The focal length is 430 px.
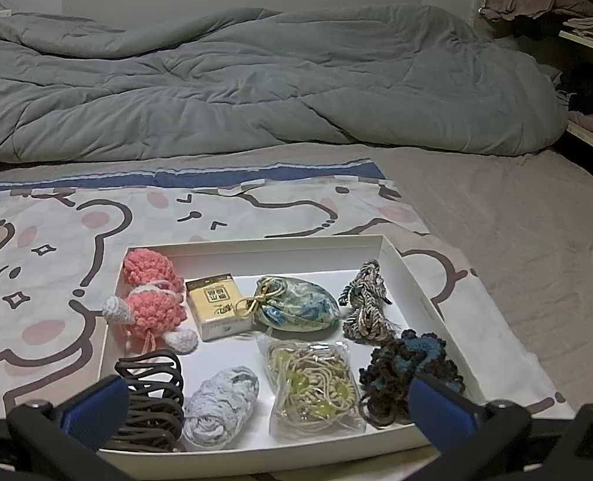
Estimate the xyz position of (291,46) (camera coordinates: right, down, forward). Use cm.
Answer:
(-0.9, -51.3, 106.8)

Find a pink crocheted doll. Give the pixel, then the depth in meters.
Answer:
[152,304], 0.395 meters

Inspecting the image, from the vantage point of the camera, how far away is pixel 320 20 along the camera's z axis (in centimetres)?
110.4

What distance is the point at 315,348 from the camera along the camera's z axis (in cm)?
38.9

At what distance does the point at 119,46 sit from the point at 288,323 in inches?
36.70

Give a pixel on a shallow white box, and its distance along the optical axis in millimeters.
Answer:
(425, 301), 438 millimeters

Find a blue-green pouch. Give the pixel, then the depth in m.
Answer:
(298, 312), 0.420 m

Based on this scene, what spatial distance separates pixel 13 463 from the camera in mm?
71

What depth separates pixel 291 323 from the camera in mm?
423

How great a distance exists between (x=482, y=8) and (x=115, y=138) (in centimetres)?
132.4

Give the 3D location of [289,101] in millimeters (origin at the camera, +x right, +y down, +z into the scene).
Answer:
(-13, -296, 892)

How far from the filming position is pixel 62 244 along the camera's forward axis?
1.745ft

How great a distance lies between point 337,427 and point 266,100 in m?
0.716

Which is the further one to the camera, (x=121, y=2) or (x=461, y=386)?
(x=121, y=2)

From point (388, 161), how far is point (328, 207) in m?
0.276

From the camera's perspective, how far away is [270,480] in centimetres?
30.0

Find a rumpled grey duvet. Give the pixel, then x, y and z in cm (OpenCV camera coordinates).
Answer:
(204, 81), at (-20.8, -37.2, 94.8)

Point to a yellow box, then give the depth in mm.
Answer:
(217, 312), 424 mm

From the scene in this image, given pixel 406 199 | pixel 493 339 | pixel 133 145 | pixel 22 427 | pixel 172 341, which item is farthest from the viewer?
pixel 133 145

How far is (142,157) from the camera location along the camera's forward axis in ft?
2.695

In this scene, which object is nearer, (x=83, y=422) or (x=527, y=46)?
(x=83, y=422)

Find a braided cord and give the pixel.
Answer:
[366, 306]

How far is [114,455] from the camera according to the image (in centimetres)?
24.9
